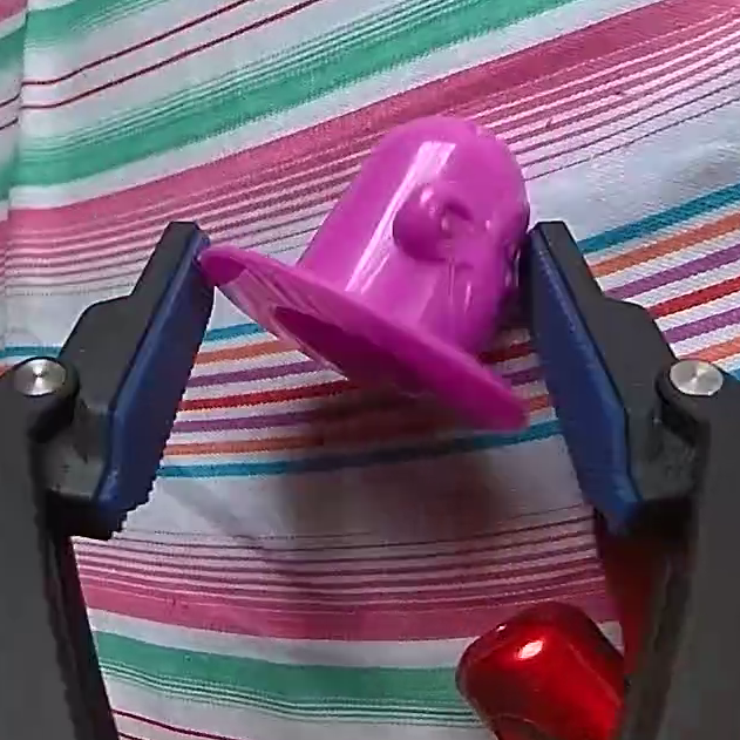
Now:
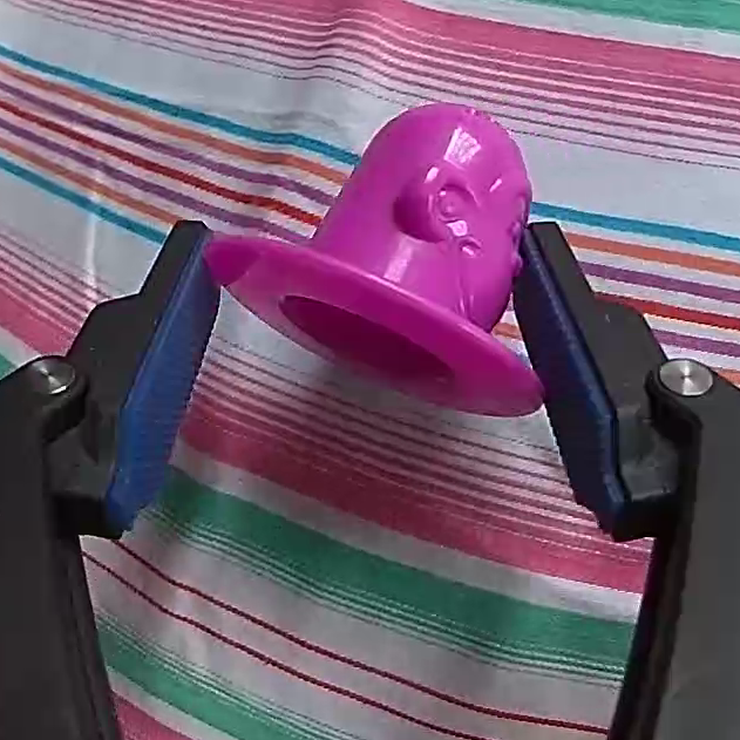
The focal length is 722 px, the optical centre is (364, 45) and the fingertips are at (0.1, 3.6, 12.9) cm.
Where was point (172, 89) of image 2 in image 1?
out of view
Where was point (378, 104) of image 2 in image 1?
[51, 301]
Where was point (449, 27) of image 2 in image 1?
[71, 217]
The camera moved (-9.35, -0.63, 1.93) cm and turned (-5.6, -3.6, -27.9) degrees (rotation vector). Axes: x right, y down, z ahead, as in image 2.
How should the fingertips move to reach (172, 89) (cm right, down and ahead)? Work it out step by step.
In image 1: out of view, so can't triangulate
Estimated depth: about 17.8 cm
Right of the camera = (x - centre x) * depth / focal length = (172 - 364) * 17.8 / 722 = -4.7 cm
Down from the camera = (y - centre y) * depth / focal length = (89 - 45) * 17.8 / 722 = 1.1 cm
From the fingertips = (right, down, depth) - fingertips = (-4.7, 1.1, 17.8) - (0.1, 3.6, 12.9) = (-4.8, -2.5, 4.9) cm
Would the fingertips close on that exact spot? no
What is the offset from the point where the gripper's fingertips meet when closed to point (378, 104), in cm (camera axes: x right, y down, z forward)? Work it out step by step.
In image 1: (51, 301)
Lens distortion: too large to triangulate
Estimated depth: about 15.9 cm
Right of the camera = (x - centre x) * depth / focal length = (378 - 364) * 15.9 / 722 = 0.3 cm
Down from the camera = (y - centre y) * depth / focal length = (104 - 45) * 15.9 / 722 = 1.3 cm
From the fingertips = (right, down, depth) - fingertips = (0.3, 1.3, 15.9) - (0.1, 3.6, 12.9) = (0.2, -2.3, 3.0) cm
Would the fingertips close on that exact spot? no
